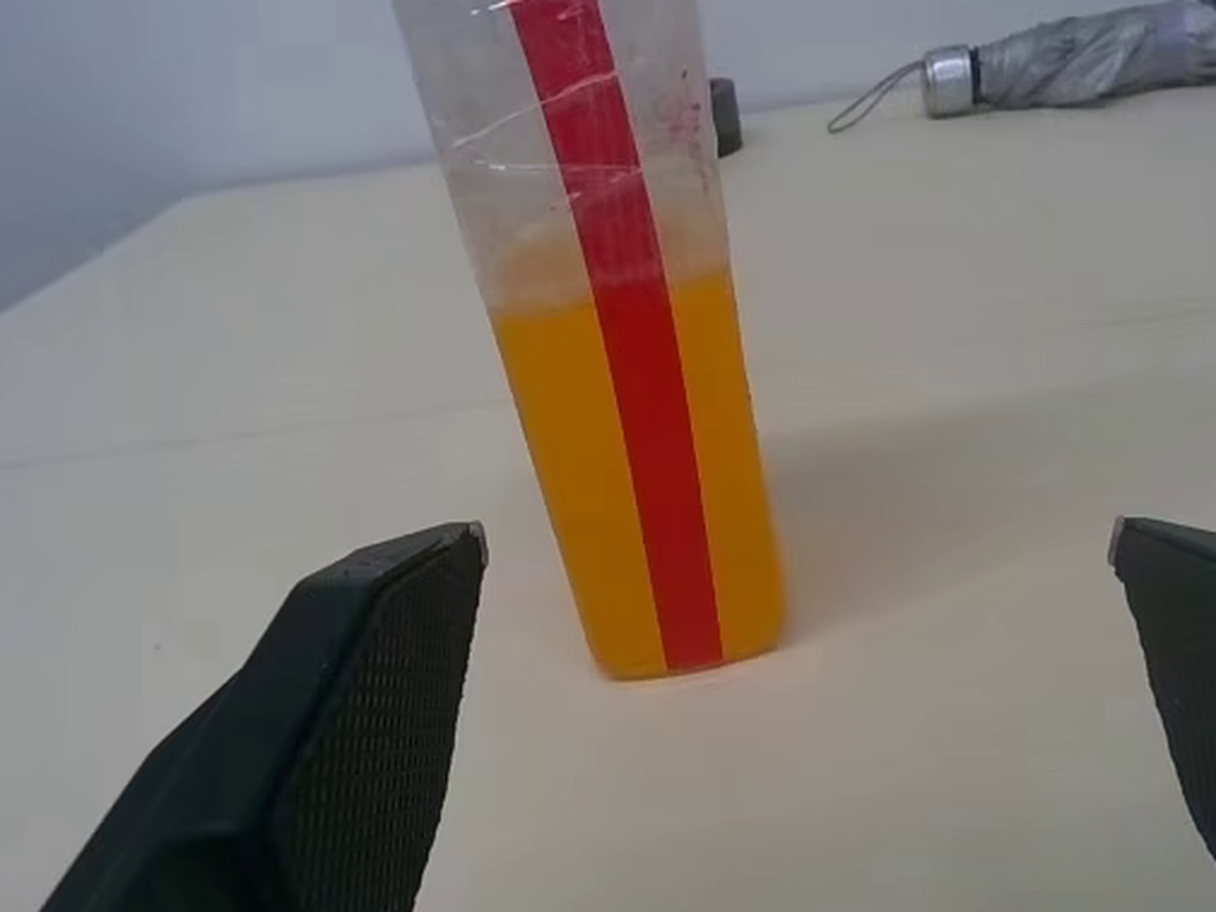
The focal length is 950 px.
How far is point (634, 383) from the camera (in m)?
0.17
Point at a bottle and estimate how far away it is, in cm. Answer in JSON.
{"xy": [545, 8], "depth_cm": 13.9}
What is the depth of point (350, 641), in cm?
7.0
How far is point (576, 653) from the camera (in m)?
0.20
